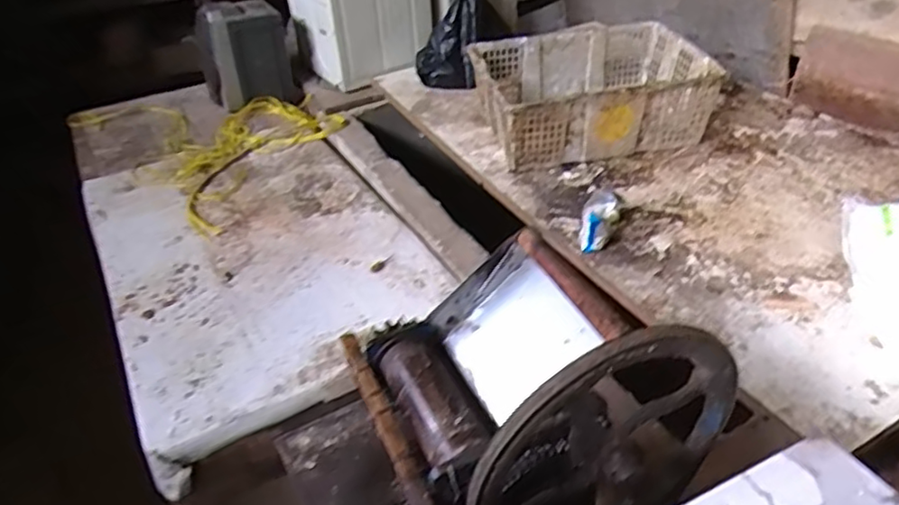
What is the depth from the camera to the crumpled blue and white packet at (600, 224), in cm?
111.0
